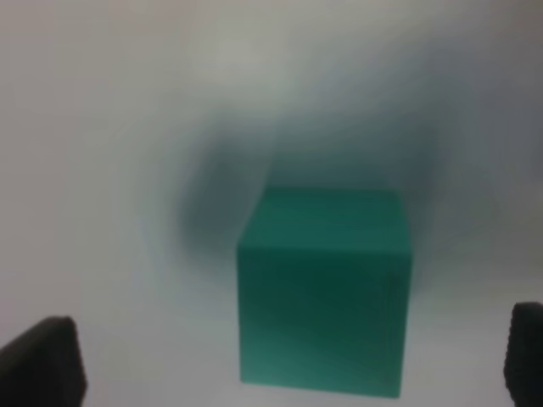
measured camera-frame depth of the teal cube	11.9 cm
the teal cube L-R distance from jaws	1.0 cm to the right
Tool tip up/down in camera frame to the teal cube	Up
